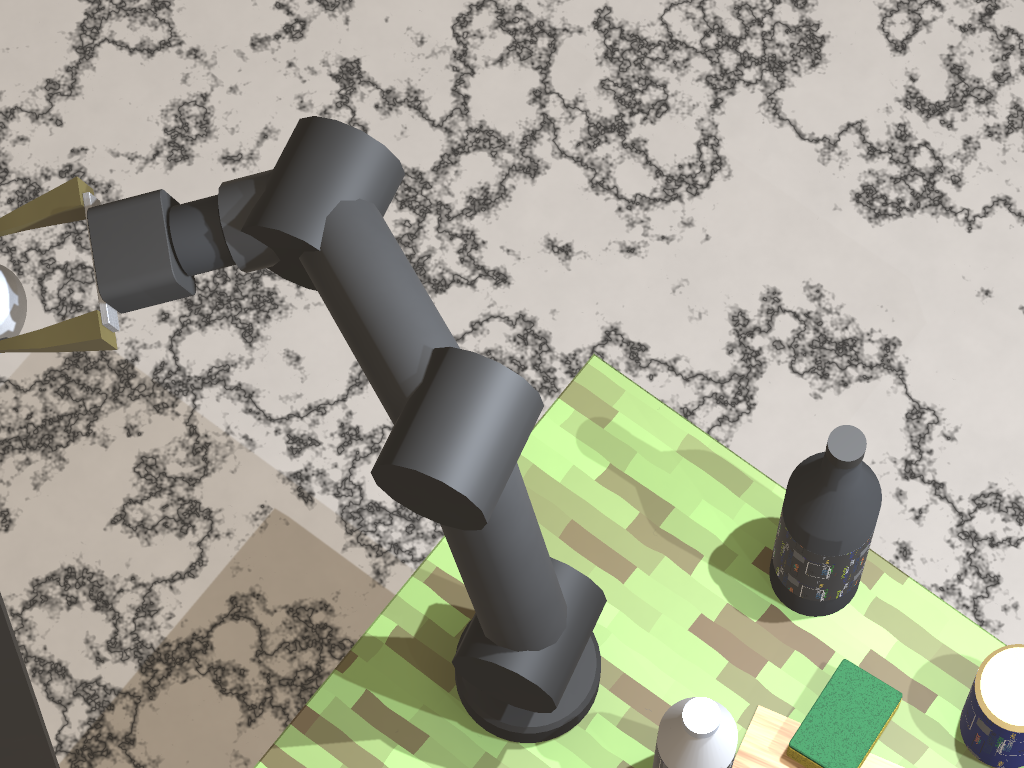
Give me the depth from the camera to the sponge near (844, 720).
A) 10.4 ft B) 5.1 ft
A
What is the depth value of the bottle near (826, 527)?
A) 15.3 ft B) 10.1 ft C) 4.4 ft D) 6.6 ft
B
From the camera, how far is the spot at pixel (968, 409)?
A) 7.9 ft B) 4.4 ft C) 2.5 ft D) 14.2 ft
D
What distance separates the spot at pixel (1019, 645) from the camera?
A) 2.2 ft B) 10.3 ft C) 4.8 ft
B
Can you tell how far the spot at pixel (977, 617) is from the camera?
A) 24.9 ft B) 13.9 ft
B
